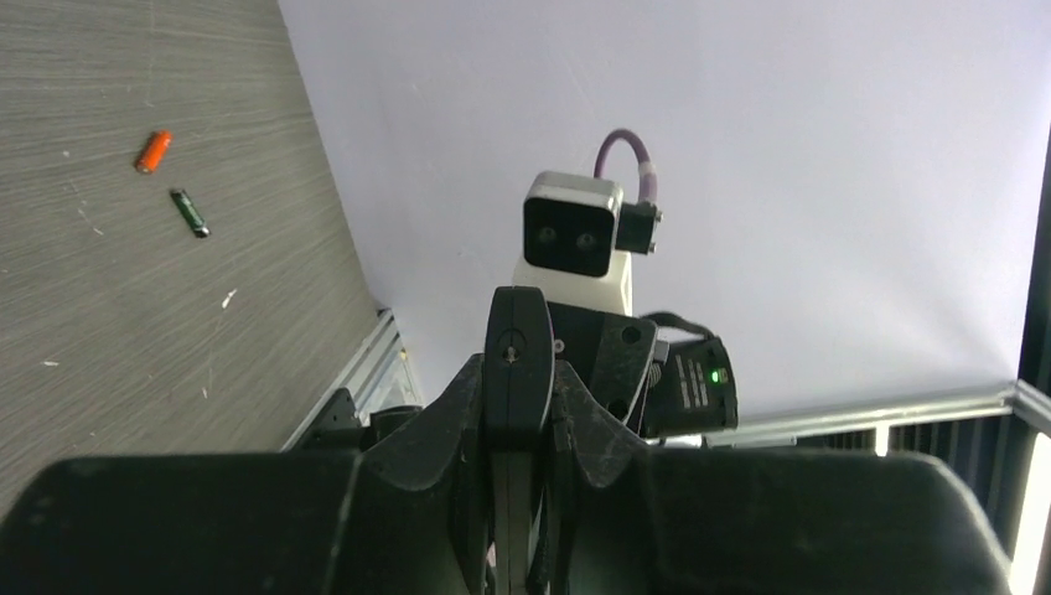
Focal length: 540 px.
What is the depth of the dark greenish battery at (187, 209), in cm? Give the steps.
True size ≈ 4.4 cm
Endpoints: (175, 189), (205, 237)
Apparent size = √((205 - 175)² + (237 - 189)²) = 57 px
Distance = focal length · true size / apparent size = 540 · 4.4 / 57 = 41.7 cm
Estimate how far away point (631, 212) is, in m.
0.25
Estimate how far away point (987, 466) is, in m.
2.57
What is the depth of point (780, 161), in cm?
71.1
